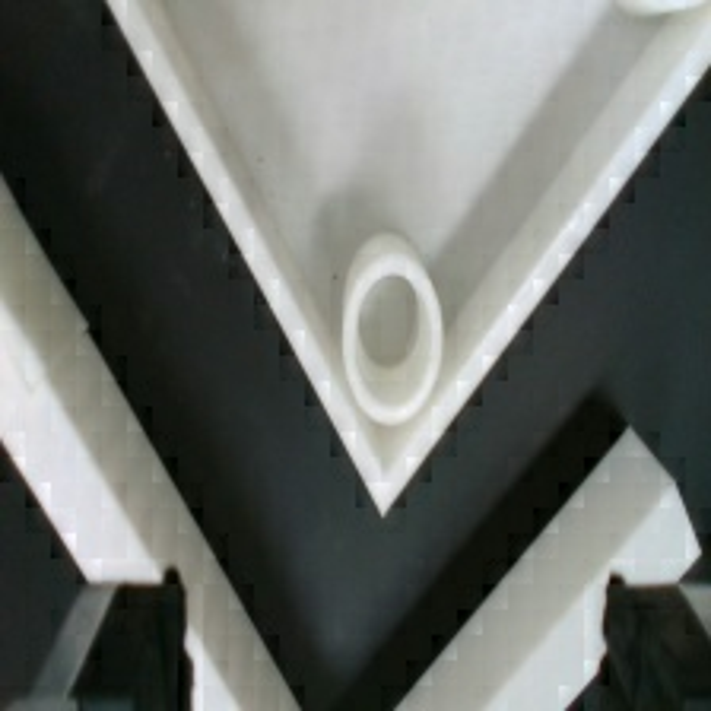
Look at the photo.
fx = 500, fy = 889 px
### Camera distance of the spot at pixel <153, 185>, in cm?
17.7 centimeters

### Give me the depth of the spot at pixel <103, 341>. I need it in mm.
185 millimeters

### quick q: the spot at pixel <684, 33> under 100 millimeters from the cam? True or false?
False

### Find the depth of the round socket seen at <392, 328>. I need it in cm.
19.0 centimeters

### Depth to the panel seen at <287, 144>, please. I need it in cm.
17.7 centimeters

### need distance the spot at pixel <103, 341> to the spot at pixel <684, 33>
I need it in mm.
208 millimeters

